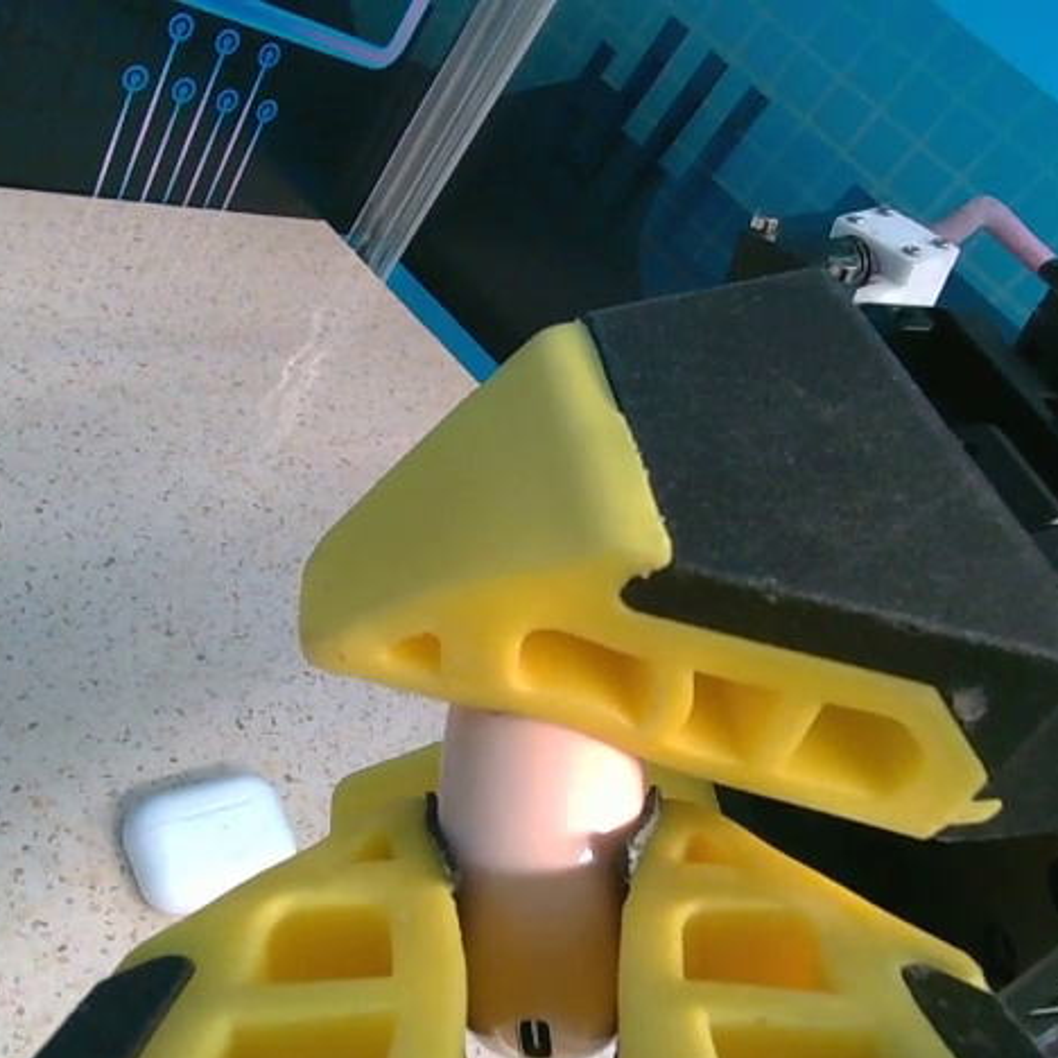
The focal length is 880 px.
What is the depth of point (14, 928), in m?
0.279
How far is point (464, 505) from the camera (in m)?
0.079
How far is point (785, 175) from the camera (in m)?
0.651
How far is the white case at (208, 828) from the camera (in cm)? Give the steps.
Real span: about 5.8 cm
Edges: (127, 867), (279, 796)
Span in the image = sqrt((279 - 127)^2 + (867 - 796)^2) = 168 px
Distance = focal length * real span / span in the image = 880 * 5.8 / 168 = 30.4 cm
